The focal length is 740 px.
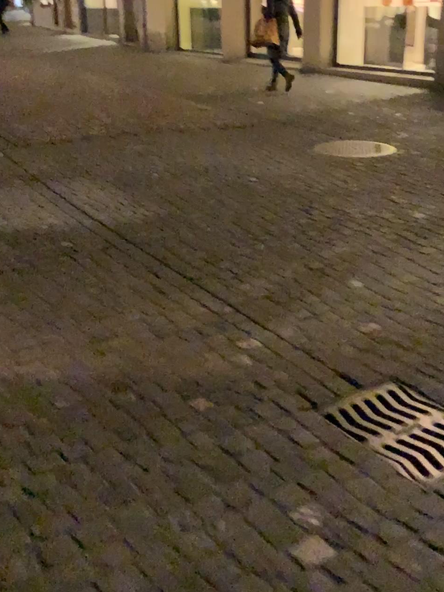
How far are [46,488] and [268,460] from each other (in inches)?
24.9

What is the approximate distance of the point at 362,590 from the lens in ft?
5.65

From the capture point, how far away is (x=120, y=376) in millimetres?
2680

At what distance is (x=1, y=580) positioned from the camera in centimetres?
177

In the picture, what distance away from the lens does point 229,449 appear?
2.25m

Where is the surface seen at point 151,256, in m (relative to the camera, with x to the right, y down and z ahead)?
(-0.36, -0.20, 3.84)

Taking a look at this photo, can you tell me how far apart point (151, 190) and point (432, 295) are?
2308mm

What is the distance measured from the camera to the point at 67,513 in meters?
1.98

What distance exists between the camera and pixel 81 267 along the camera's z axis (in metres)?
3.70

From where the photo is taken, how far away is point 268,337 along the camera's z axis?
2.98m

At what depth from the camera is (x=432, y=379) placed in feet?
8.69

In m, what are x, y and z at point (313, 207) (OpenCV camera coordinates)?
(0.56, -0.54, 4.52)

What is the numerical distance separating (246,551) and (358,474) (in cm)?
47

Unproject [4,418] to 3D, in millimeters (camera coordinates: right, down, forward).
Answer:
(-698, 392, 2424)

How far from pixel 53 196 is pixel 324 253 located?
1985 millimetres

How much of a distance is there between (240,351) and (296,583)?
1216 millimetres

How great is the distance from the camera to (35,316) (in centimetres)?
316
